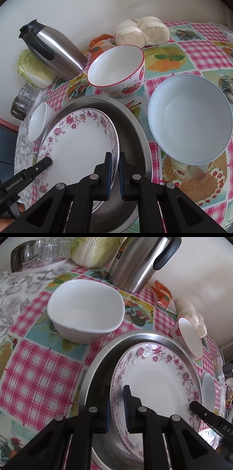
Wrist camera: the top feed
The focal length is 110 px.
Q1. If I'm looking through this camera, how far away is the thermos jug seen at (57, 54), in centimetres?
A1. The depth is 27 centimetres.

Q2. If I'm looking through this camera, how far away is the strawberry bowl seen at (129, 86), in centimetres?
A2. The depth is 17 centimetres.

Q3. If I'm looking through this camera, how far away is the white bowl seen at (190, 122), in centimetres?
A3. The depth is 12 centimetres.

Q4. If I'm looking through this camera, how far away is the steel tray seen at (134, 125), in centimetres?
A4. The depth is 12 centimetres.

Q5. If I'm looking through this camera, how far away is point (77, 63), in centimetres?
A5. The depth is 33 centimetres.

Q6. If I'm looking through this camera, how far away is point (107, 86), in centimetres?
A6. The depth is 16 centimetres.

